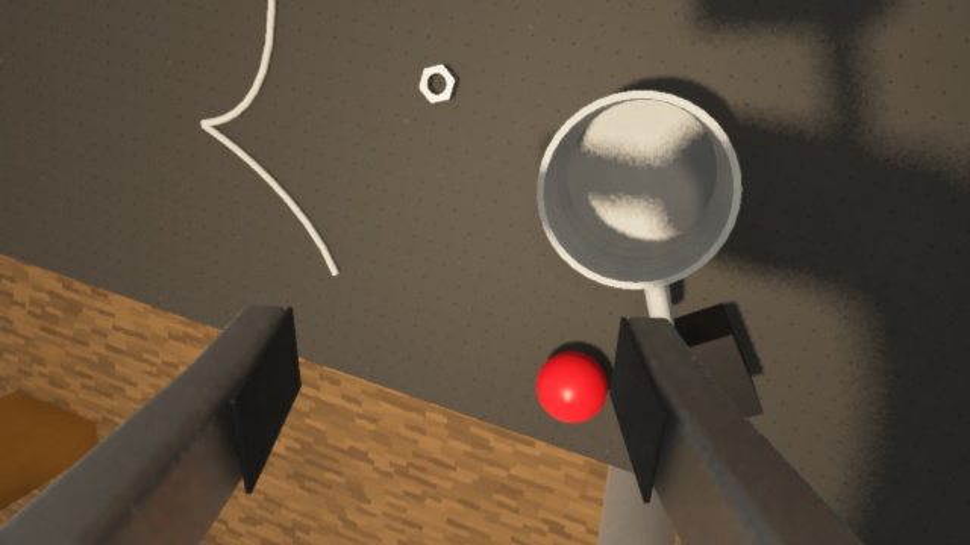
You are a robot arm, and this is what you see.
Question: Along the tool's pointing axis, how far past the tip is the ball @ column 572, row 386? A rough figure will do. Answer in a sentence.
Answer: Along the tool axis, the ball @ column 572, row 386 sits beyond the tool tip by 17 cm.

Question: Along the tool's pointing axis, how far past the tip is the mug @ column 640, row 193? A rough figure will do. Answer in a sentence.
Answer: Along the tool axis, the mug @ column 640, row 193 sits beyond the tool tip by 22 cm.

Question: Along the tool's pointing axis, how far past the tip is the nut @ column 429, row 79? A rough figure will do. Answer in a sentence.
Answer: Along the tool axis, the nut @ column 429, row 79 sits beyond the tool tip by 26 cm.

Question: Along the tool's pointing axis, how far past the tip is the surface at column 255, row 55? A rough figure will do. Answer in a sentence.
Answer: Along the tool axis, the surface at column 255, row 55 sits beyond the tool tip by 30 cm.

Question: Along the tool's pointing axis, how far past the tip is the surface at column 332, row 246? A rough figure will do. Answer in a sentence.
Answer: Along the tool axis, the surface at column 332, row 246 sits beyond the tool tip by 27 cm.

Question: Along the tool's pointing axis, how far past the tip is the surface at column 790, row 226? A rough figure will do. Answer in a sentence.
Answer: Along the tool axis, the surface at column 790, row 226 sits beyond the tool tip by 20 cm.

